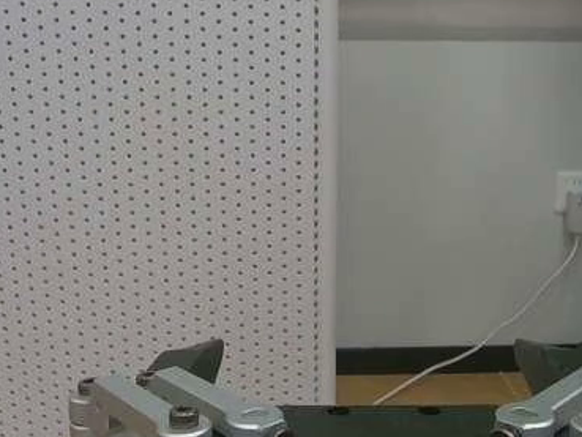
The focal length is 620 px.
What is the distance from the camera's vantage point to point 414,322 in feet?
4.24

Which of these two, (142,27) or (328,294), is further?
(328,294)

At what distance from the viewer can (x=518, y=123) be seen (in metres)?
1.20

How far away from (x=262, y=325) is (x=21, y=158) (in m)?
0.33

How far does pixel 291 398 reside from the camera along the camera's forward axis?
75.4cm

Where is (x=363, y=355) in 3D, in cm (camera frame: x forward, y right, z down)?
(130.5, 15.4, 28.9)

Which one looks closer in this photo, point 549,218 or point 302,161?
point 302,161

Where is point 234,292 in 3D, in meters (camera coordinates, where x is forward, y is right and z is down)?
(0.730, -0.065, 0.086)

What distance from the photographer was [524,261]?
1.26 m

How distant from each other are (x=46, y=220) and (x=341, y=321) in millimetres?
710

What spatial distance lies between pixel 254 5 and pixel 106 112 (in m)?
0.20

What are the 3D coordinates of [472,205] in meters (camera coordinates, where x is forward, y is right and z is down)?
(1.235, 0.367, -0.025)

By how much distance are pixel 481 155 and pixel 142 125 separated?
0.75 meters

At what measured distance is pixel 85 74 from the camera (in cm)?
68.2

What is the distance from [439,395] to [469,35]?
0.71m

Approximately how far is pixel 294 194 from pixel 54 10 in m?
0.32

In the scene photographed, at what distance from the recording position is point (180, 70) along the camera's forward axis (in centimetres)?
67.8

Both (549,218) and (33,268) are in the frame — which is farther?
(549,218)

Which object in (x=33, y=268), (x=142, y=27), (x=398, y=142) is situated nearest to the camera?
(x=142, y=27)

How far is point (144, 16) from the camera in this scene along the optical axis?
0.67 metres

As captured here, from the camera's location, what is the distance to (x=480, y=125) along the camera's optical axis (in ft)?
3.93

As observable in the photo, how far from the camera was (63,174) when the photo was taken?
0.71m

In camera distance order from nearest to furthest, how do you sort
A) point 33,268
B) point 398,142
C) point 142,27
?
point 142,27 → point 33,268 → point 398,142
